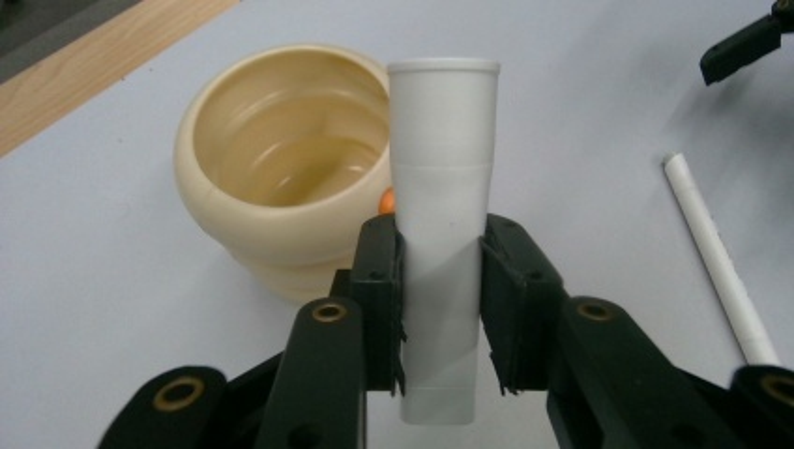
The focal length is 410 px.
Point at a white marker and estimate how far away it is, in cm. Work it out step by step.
Position in the image: (441, 234)
Endpoints: (443, 58), (443, 423)
Apparent size = 423 - 58 = 365 px
Real size ≈ 8.2 cm
Depth = focal length × real size / apparent size = 410 × 8.2 / 365 = 9.2 cm
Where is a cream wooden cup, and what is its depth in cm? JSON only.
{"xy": [281, 182], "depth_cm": 23.2}
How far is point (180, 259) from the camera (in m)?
0.24
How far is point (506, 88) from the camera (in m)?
0.30
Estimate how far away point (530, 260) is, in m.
0.08
